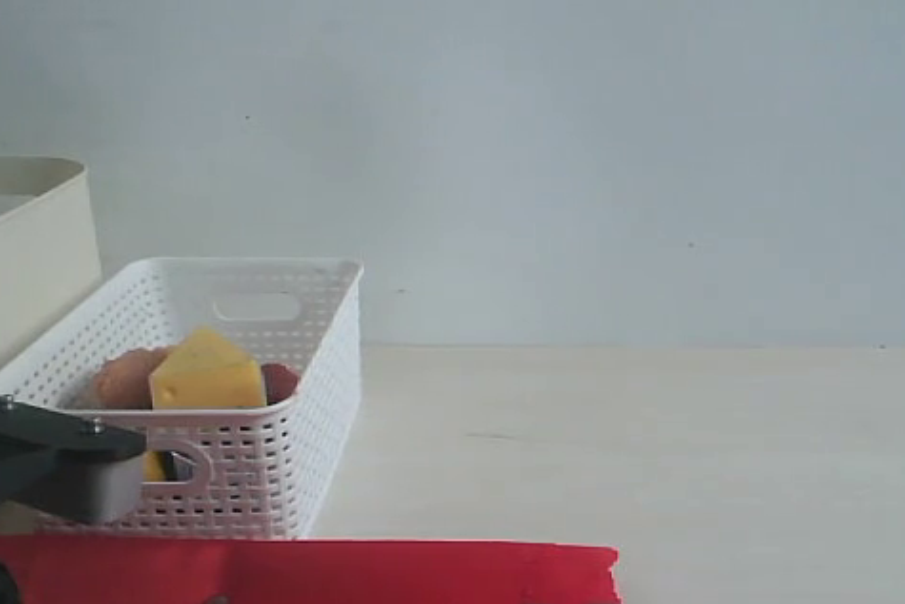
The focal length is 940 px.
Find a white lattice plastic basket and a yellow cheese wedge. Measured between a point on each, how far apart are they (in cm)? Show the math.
White lattice plastic basket: pixel (267, 460), depth: about 43.6 cm
Yellow cheese wedge: pixel (208, 374), depth: about 46.6 cm
Offset across the image: about 5.6 cm
Depth offset = 46.6 - 43.6 = 3.0 cm
Distance = sqrt(offset across the image^2 + depth offset^2) = sqrt(5.6^2 + 3.0^2) = 6.4 cm
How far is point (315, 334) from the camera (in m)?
0.624
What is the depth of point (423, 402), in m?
0.623
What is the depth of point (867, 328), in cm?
70.0
